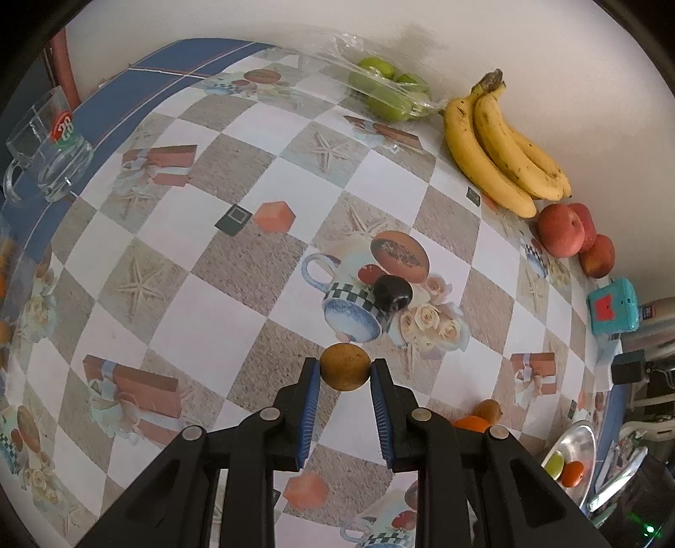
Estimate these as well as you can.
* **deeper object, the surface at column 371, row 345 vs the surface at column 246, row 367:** surface at column 371, row 345
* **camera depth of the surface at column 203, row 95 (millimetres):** 197
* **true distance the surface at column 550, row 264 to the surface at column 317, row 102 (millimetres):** 359
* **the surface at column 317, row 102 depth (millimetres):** 236
